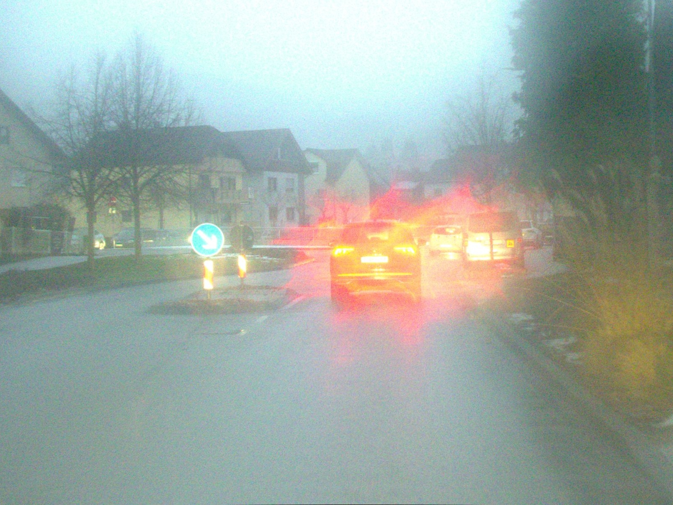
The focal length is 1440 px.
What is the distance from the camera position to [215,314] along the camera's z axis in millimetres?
26022

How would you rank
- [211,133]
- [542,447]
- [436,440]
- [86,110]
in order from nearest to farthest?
[542,447] → [436,440] → [211,133] → [86,110]

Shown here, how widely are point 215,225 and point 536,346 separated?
33.9ft

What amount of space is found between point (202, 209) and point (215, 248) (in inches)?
29.4

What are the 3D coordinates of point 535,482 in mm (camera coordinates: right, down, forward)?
(1212, 1389, 8786)

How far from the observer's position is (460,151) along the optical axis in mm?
40639

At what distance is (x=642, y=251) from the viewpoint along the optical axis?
41.7ft

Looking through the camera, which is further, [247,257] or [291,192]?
[247,257]

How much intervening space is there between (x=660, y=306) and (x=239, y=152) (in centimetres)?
1438

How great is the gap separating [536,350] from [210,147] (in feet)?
36.6

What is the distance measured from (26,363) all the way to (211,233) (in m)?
9.57

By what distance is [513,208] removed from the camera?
4329 cm

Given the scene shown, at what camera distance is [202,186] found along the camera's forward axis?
2607 cm

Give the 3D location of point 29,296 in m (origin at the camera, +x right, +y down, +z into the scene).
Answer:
(-7.09, 1.01, 33.35)

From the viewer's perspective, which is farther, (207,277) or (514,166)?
(514,166)

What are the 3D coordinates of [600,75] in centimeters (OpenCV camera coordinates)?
(674, -448, 3673)

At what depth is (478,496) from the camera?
27.1 ft

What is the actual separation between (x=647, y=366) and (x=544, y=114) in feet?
90.7

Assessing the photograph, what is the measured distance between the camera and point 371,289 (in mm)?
27600

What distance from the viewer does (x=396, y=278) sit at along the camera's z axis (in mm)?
27559

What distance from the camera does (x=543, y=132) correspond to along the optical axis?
38.6 metres

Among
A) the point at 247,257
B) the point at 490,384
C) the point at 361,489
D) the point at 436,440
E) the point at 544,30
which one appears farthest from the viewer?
the point at 544,30
